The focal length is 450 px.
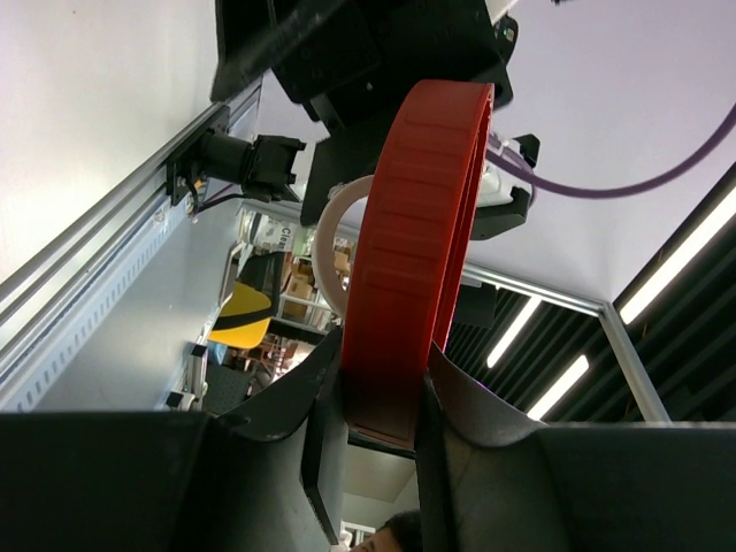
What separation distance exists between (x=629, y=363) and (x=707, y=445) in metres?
1.086

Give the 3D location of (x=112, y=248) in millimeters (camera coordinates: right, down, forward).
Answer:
(-260, -28, 443)

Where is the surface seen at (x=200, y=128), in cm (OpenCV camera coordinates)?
(-22.6, -19.3, 58.2)

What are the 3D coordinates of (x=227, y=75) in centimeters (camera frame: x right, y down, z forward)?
(-4.7, -6.5, 14.3)

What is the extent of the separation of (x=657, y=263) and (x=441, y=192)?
2.973m

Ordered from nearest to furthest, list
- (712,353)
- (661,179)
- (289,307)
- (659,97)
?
(659,97)
(661,179)
(712,353)
(289,307)

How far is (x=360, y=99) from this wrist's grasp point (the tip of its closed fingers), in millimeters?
140

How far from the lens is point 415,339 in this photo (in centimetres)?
9.9

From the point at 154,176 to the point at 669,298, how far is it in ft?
8.937

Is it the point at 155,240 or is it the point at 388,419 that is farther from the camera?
the point at 155,240

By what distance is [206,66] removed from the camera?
1.793ft

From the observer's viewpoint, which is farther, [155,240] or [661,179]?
[661,179]

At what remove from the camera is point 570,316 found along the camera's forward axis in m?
3.260

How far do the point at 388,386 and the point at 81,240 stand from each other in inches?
14.94

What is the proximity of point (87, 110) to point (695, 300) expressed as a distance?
8.948 ft

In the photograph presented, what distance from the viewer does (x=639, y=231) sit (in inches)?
38.27

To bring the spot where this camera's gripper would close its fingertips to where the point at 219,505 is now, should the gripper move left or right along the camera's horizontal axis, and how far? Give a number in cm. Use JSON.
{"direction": "left", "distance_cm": 1.6}

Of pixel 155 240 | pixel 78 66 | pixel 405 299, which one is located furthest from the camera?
pixel 155 240

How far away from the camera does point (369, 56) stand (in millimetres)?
209

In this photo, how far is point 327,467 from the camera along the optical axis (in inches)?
3.59

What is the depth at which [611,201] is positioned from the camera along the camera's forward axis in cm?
93.0

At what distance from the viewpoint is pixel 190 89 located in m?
0.519

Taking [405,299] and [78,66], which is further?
[78,66]

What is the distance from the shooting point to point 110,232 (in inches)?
16.99

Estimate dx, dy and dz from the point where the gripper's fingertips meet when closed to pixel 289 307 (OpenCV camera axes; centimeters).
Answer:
(-92.5, 31.9, 476.7)

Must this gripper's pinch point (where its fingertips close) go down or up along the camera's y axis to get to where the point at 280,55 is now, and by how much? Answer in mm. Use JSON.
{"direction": "up", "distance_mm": 94}

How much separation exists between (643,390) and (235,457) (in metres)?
1.048
